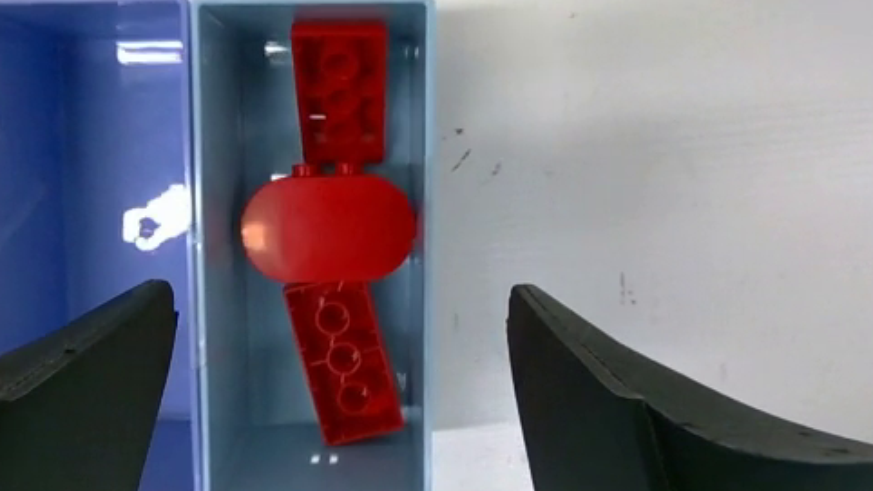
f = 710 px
To reach the end light blue bin @ <270, 471>, the hand has to go left.
The forward offset of the end light blue bin @ <270, 471> from the gripper's fingertips along the gripper's axis is 1.0 centimetres.
